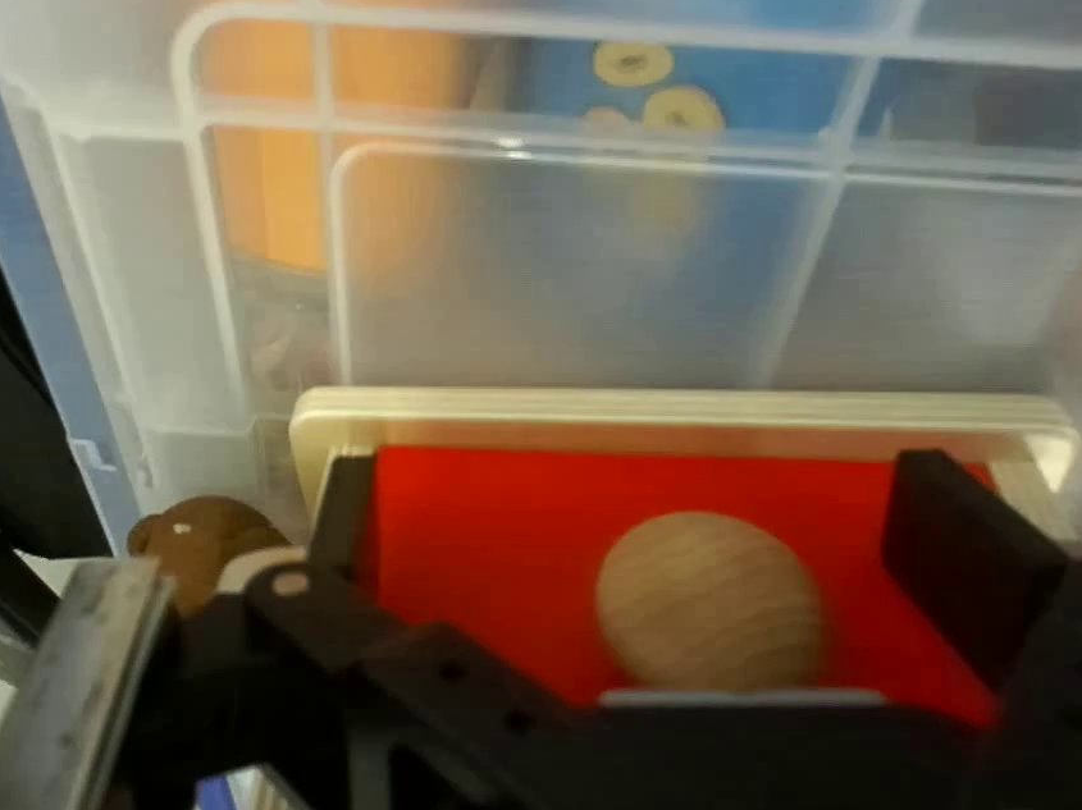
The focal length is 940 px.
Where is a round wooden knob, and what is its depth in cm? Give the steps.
Pixel: (712, 603)
Opposite edges: (594, 602), (820, 602)
Apparent size = 820 - 594 = 226 px
Real size ~ 3.7 cm
Distance = focal length * real size / apparent size = 940 * 3.7 / 226 = 15.4 cm
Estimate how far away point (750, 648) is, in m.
0.147
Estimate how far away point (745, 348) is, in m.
0.182
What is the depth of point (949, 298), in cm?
17.0
